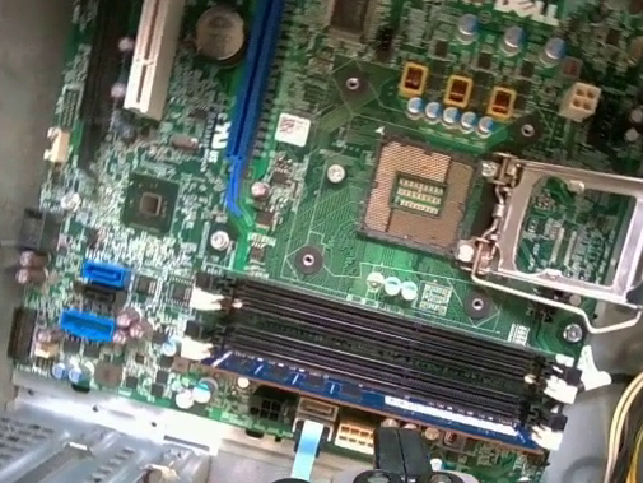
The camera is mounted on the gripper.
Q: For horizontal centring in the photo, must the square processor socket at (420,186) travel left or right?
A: left
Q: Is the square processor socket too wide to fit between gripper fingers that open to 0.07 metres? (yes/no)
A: no
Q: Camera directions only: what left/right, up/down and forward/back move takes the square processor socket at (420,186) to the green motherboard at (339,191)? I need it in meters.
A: left 0.034, down 0.002, forward 0.002
